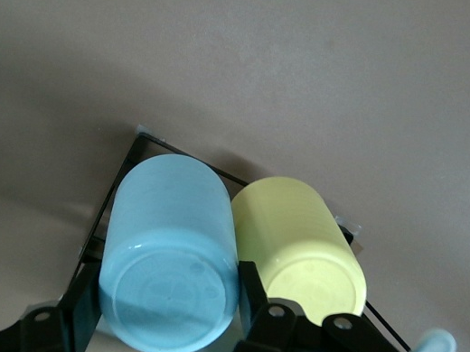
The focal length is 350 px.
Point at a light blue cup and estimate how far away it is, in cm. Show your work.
Pixel: (166, 258)
Endpoints: (103, 254), (236, 254)
Size in pixels = 236 - 103 = 133 px
Actual size ≈ 5.5 cm
Distance = focal length * actual size / size in pixels = 350 * 5.5 / 133 = 14.5 cm
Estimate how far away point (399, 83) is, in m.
0.316
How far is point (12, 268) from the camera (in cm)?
32.4
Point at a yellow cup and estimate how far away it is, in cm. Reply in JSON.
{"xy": [297, 249], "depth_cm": 18.2}
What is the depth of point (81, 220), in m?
0.320
